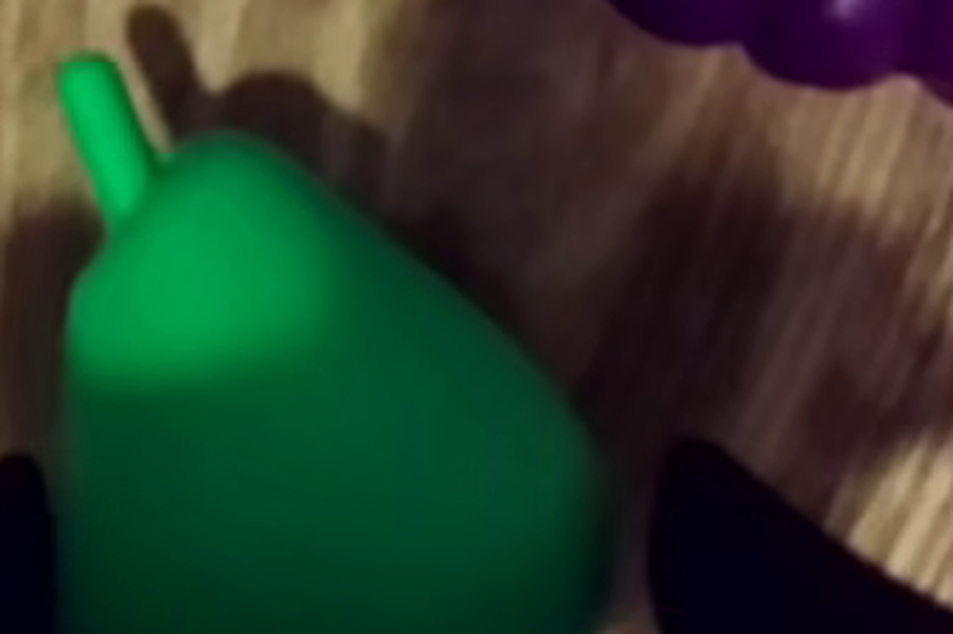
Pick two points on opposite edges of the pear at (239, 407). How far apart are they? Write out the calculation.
Real size ≈ 5.3 cm
Opposite edges: (61, 404), (570, 413)
Size in the image = √((570 − 61)² + (413 − 404)²) = 509 px
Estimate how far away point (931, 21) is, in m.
0.100
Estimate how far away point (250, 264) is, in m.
0.107
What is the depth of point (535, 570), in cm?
10.7
